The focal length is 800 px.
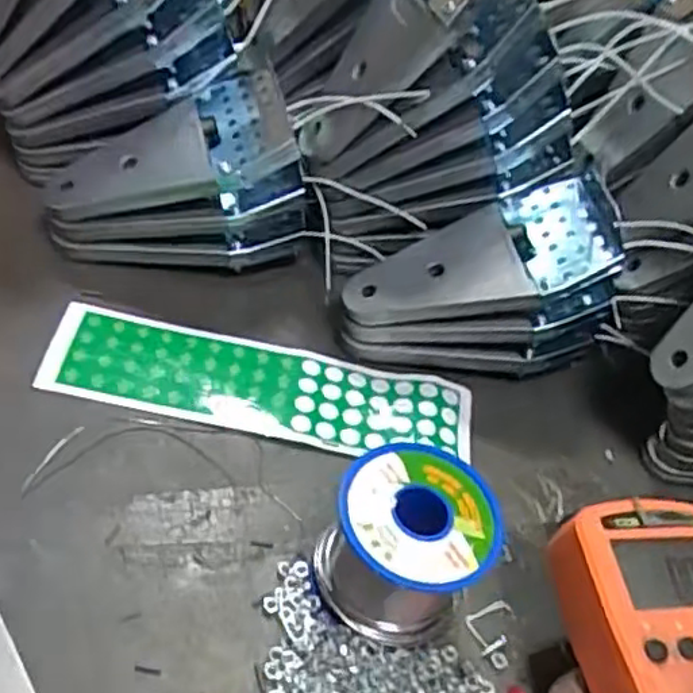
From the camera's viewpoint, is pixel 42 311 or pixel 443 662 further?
pixel 42 311

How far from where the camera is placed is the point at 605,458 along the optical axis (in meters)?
0.44

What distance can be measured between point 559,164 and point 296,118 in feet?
0.49

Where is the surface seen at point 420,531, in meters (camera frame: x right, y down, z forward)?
(0.029, 0.073, 0.310)

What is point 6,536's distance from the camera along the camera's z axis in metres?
0.33

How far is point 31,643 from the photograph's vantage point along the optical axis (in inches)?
12.01

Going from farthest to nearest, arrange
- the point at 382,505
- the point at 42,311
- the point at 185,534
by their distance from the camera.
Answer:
the point at 42,311
the point at 185,534
the point at 382,505

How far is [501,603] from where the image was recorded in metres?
0.36

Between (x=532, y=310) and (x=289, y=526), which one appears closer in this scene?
(x=289, y=526)

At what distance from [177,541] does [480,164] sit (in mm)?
258

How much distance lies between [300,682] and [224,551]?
68mm

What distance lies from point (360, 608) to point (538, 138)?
265mm

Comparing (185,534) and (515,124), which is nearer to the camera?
(185,534)

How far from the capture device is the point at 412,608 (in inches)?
12.66

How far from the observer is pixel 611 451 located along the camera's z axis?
0.45 meters

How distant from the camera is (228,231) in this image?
1.473ft

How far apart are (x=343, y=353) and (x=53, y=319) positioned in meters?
0.16

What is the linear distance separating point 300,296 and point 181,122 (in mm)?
117

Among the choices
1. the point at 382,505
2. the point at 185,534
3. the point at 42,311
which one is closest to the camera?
the point at 382,505

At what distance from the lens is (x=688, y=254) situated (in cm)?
43.3

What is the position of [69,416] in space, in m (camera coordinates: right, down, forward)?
(-0.135, 0.035, 0.384)

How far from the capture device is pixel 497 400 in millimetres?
469

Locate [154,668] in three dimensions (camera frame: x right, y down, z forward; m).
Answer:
(-0.077, 0.129, 0.307)
